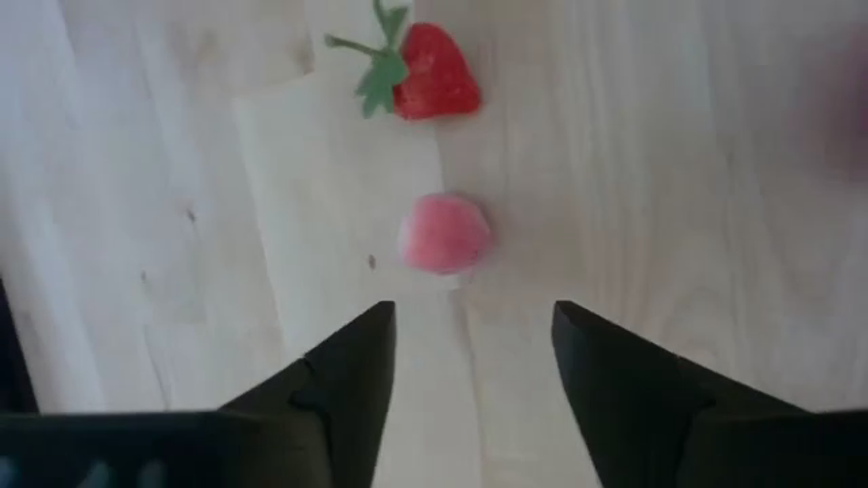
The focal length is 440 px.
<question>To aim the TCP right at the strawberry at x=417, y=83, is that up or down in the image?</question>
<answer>up</answer>
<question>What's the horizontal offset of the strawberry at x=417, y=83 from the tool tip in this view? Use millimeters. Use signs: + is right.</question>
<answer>-17</answer>
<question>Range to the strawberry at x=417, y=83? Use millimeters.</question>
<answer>143</answer>
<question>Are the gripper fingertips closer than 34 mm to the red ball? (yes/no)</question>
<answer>No</answer>
